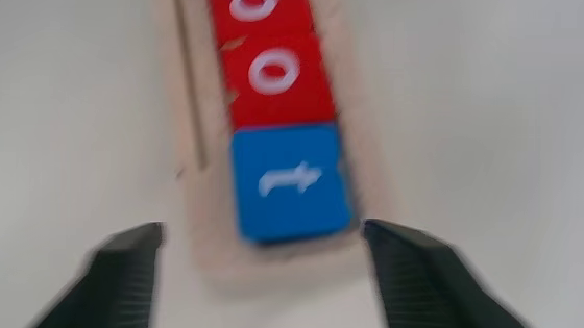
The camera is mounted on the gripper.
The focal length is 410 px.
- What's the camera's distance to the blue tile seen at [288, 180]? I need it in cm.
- Maybe 11.3 centimetres.
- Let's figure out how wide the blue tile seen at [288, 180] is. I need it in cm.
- Around 2.9 centimetres, I'd say.
